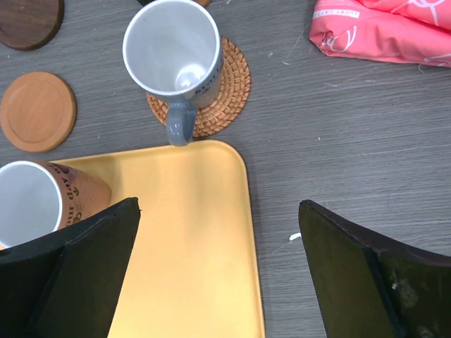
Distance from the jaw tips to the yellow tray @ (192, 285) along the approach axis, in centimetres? About 0.7cm
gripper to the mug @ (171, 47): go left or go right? Left
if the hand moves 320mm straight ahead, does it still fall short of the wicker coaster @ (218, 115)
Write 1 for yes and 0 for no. 0
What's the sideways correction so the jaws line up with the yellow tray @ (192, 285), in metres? 0.027m to the left
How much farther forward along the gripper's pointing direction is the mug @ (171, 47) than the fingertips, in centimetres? About 15.3cm
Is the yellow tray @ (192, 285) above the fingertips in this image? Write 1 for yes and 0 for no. 0
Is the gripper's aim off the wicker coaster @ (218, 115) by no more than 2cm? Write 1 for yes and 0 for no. 0
